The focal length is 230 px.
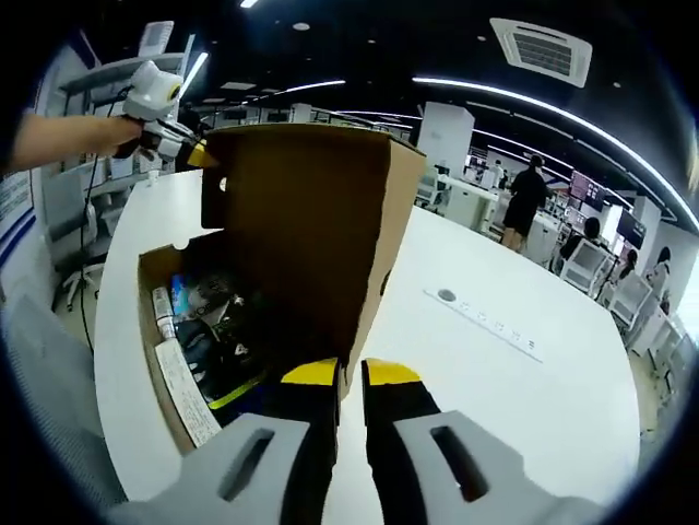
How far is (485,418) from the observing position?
19.9cm

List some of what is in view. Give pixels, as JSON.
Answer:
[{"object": "lid", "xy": [300, 235]}, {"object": "box", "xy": [164, 376]}]

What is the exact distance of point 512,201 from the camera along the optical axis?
2092 mm

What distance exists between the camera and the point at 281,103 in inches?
212.32

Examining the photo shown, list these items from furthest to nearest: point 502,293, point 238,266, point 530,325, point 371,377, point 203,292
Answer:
1. point 502,293
2. point 530,325
3. point 238,266
4. point 203,292
5. point 371,377

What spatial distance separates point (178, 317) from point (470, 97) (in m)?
5.645

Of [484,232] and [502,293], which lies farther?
[484,232]

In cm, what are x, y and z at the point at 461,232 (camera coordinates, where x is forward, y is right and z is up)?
(83.4, 44.1, 10.3)

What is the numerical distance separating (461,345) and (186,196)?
1032 millimetres

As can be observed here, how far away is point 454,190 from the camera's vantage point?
2772 mm

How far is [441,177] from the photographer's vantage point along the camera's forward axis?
3024mm

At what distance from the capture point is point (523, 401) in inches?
8.35

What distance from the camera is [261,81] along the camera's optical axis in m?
4.427

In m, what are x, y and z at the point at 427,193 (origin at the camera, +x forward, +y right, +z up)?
(3.087, 1.113, 0.941)

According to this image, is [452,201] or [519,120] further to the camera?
[519,120]

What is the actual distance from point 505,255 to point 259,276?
2.649ft

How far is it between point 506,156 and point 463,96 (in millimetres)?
2269

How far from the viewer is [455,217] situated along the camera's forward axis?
9.407 feet
